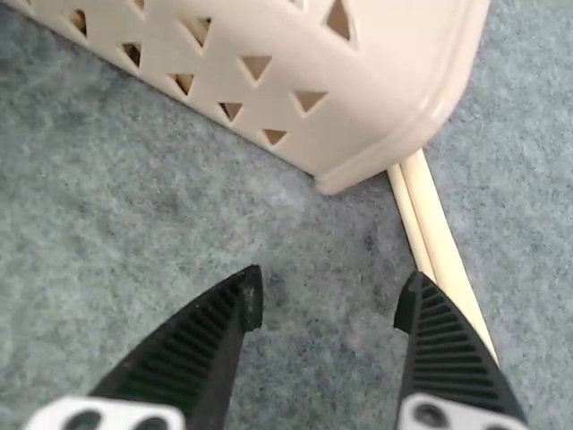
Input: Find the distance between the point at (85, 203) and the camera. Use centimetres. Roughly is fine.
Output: 14 cm, roughly.
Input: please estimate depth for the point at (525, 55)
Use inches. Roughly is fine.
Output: The depth is 9 in.
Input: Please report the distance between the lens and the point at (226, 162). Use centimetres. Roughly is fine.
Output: 15 cm, roughly.
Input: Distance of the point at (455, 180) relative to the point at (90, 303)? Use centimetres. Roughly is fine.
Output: roughly 16 cm
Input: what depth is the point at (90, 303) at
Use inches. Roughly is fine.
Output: The point at (90, 303) sits about 5 in away.
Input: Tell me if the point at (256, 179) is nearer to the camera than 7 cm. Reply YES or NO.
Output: NO
